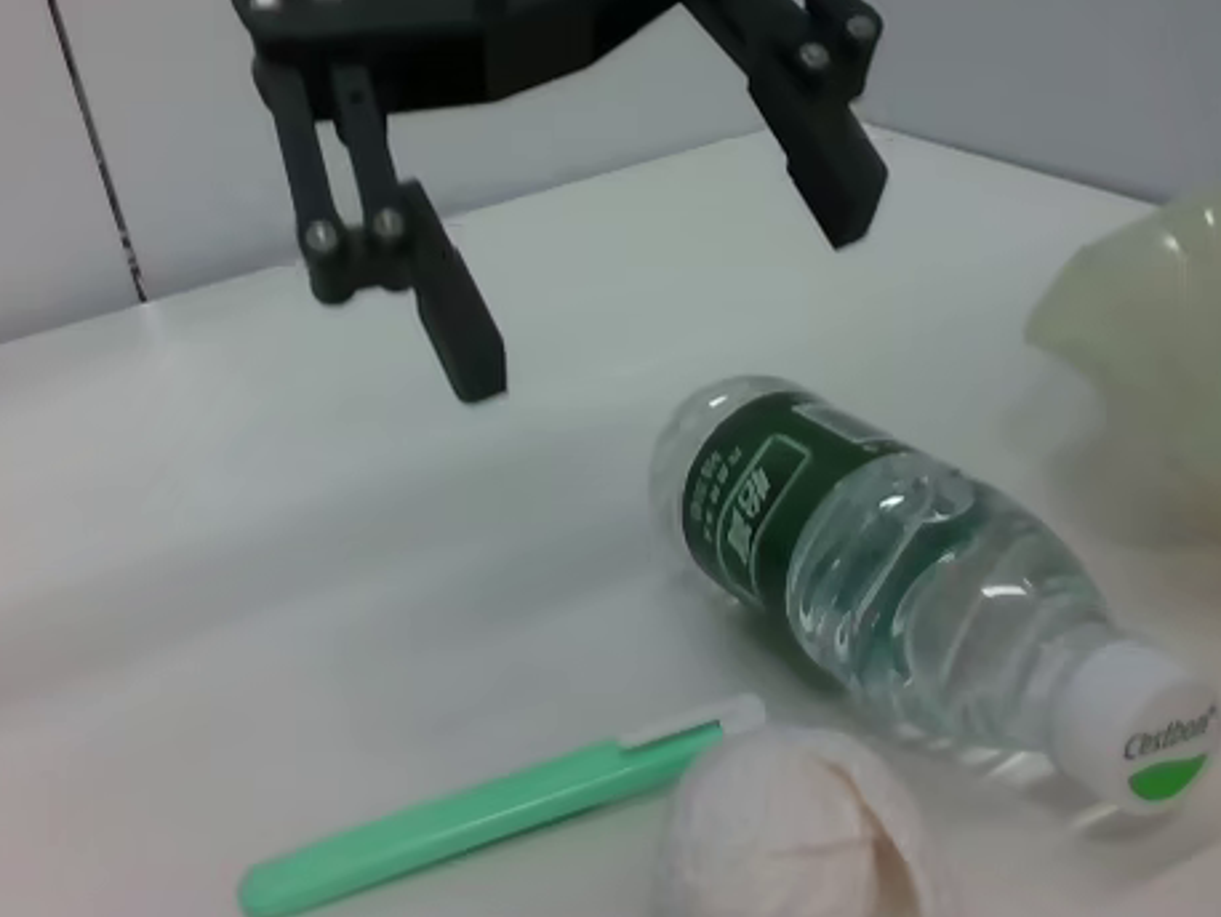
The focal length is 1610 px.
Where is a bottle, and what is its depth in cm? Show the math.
Location: (907, 574)
Edge pixels: (851, 693), (1015, 504)
Size in the image = sqrt((1015 - 851)^2 + (693 - 504)^2) = 250 px
True size: about 5.9 cm
Depth = focal length * true size / size in the image = 1610 * 5.9 / 250 = 38.0 cm
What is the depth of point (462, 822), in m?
0.375
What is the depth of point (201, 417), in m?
0.669
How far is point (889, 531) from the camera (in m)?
0.375
